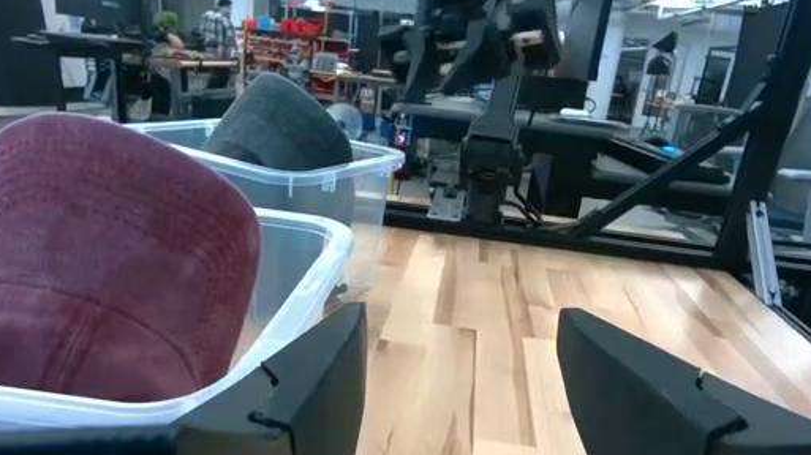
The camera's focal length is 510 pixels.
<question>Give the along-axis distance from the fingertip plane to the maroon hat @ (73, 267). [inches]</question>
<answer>4.1 in.</answer>
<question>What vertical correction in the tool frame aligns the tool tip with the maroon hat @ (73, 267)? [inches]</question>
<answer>Down by 1.2 in.</answer>
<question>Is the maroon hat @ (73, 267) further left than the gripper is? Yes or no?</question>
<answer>Yes.</answer>
